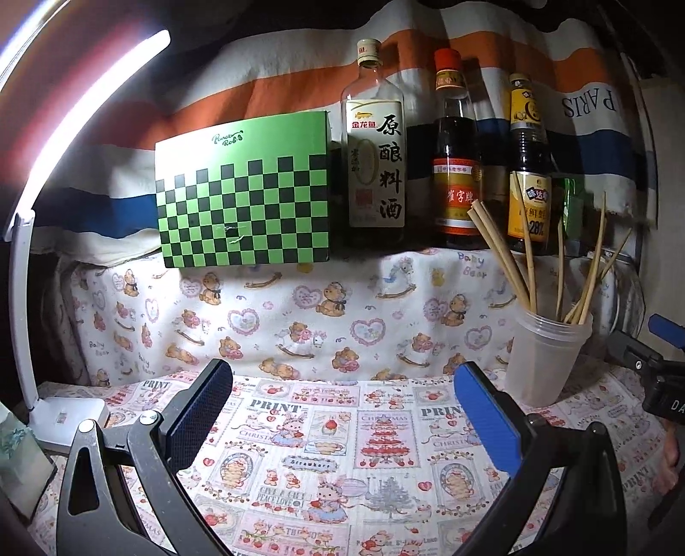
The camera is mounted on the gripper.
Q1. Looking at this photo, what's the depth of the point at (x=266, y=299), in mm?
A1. It's about 262 mm away.

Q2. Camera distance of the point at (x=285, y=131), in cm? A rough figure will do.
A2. The depth is 19 cm.

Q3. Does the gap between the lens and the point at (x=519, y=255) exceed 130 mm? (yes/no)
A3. Yes

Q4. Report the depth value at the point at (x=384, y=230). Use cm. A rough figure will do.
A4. Roughly 27 cm from the viewpoint.

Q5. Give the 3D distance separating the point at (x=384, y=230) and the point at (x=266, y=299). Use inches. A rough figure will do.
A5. It comes to 6 in.

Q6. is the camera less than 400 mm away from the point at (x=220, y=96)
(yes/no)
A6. Yes

